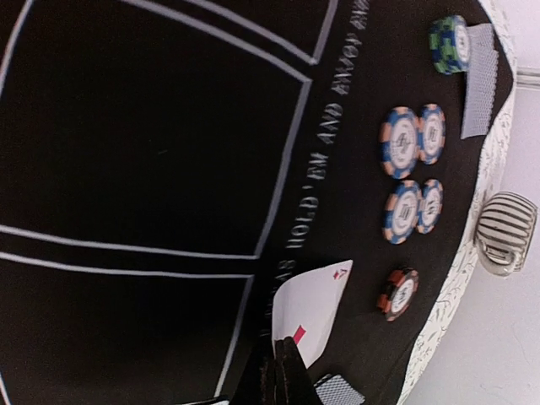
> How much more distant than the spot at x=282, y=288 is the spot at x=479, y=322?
About 10.0 inches
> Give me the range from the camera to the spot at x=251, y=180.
About 3.8 inches
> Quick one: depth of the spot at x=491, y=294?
About 14.5 inches
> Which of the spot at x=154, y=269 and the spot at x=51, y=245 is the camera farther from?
The spot at x=154, y=269
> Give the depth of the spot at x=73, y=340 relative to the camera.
About 2.8 inches
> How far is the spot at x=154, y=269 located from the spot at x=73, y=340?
About 1.5 inches
